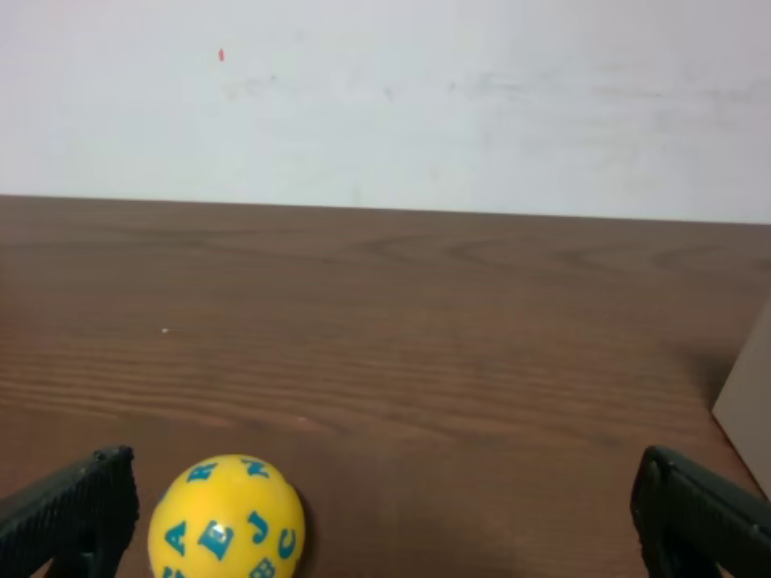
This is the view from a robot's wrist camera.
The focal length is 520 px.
the yellow lettered ball L/R: left
the yellow lettered ball camera range (inches): 7.9
